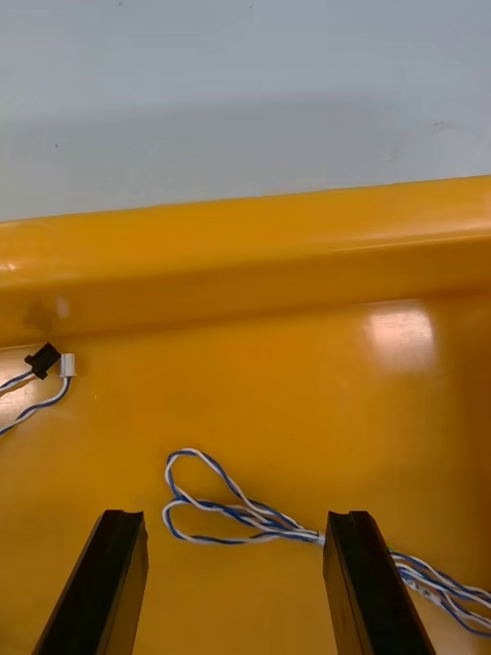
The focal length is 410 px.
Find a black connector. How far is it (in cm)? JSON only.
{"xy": [42, 361], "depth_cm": 13.9}
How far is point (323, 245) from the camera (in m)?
0.088
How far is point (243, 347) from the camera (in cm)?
15.1
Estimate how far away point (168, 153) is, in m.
0.159
